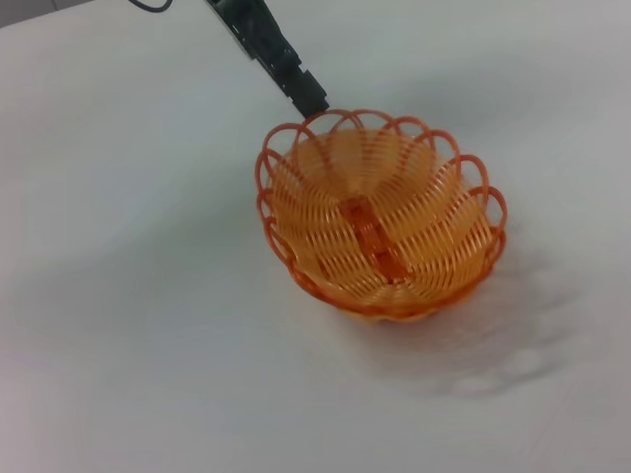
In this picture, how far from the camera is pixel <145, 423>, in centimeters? I'd say 33.6 cm.
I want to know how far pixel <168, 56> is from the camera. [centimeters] I'd say 64.3 cm.
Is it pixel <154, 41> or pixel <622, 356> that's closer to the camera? Pixel <622, 356>, I think.
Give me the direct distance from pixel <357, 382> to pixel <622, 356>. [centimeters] My estimate is 12.5 cm.
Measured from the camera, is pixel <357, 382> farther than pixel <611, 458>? Yes.
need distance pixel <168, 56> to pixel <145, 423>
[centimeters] I'd say 41.1 cm.
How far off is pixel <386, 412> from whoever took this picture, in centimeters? I'd estimate 31.6 cm.
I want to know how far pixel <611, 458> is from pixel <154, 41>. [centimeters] ~56.7 cm
